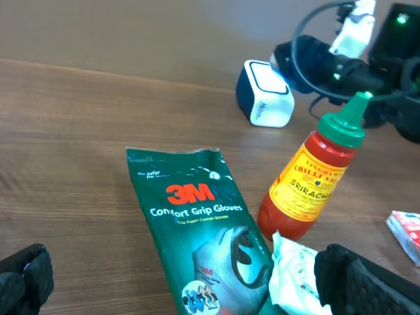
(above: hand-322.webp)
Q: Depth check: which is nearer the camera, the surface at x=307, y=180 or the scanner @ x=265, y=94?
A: surface at x=307, y=180
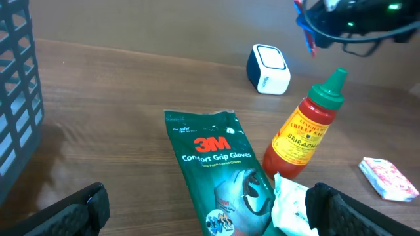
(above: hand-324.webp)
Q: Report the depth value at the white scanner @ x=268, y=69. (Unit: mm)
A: 527
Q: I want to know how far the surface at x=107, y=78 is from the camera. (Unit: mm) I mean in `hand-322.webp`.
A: 552
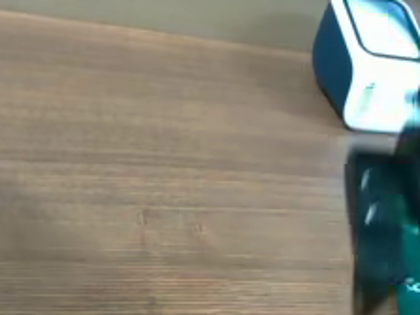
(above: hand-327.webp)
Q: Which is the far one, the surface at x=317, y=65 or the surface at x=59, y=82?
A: surface at x=317, y=65
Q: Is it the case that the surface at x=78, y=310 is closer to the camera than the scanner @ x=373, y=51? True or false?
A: True.
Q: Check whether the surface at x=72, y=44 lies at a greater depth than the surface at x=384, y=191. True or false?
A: True.
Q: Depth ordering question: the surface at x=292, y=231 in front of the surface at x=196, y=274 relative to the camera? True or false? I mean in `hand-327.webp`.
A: False.
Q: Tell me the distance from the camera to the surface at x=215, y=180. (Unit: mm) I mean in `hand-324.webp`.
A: 282
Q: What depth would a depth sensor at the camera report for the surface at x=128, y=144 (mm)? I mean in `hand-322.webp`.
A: 408
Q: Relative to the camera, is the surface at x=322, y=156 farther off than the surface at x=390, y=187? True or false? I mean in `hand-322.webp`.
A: False.
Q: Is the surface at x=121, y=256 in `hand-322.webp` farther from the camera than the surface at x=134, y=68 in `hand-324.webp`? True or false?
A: False.
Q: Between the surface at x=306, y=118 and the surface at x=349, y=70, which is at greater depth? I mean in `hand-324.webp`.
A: surface at x=349, y=70
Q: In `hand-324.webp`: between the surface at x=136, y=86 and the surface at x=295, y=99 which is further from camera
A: surface at x=295, y=99
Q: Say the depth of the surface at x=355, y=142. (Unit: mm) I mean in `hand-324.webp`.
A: 476
